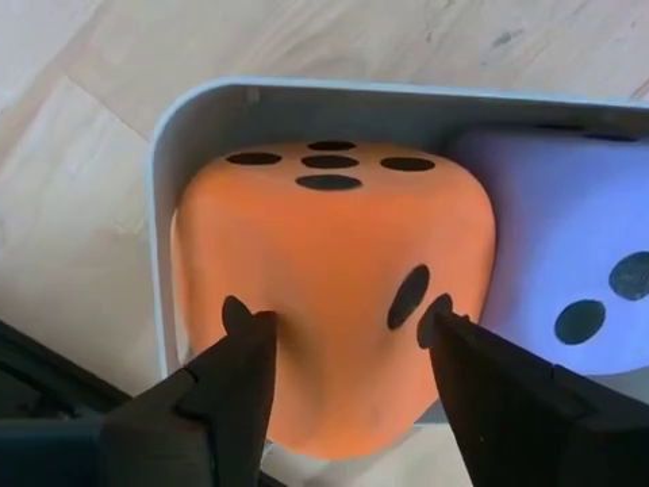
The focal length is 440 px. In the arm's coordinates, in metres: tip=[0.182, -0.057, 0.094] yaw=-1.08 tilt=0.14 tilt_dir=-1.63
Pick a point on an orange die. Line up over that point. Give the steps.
Orange die: at (326, 276)
Spot straight below the gripper: (349, 324)
Offset right in the picture ≈ -0.006 m
Offset up in the picture ≈ 0.014 m
Picture right, in the arm's axes = (cos(yaw), sin(yaw)) = (cos(-1.08), sin(-1.08)) = (0.471, -0.882)
Picture up, in the arm's axes = (-sin(yaw), cos(yaw)) = (0.882, 0.471)
Move = offset right × picture right + offset up × picture up = -0.006 × (0.471, -0.882) + 0.014 × (0.882, 0.471) = (0.010, 0.012) m
Goal = tip + move = (0.182, -0.057) + (0.010, 0.012) = (0.192, -0.045) m
Distance to move = √(0.010² + 0.012²) = 0.016 m
Lined up to begin with (within 0.02 m)? 0.016 < 0.02, so yes
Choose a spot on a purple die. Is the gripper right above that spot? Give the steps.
Purple die: at (610, 264)
Spot straight below the gripper: (349, 324)
Offset right in the picture ≈ 0.084 m
Offset up in the picture ≈ 0.004 m
Picture right, in the arm's axes = (cos(yaw), sin(yaw)) = (cos(-1.08), sin(-1.08)) = (0.471, -0.882)
Picture up, in the arm's axes = (-sin(yaw), cos(yaw)) = (0.882, 0.471)
Move = offset right × picture right + offset up × picture up = 0.084 × (0.471, -0.882) + 0.004 × (0.882, 0.471) = (0.043, -0.072) m
Goal = tip + move = (0.182, -0.057) + (0.043, -0.072) = (0.225, -0.129) m
Distance to move = √(0.043² + (-0.072)²) = 0.084 m
Lined up (within 0.02 m)? 0.084 ≥ 0.02, so no
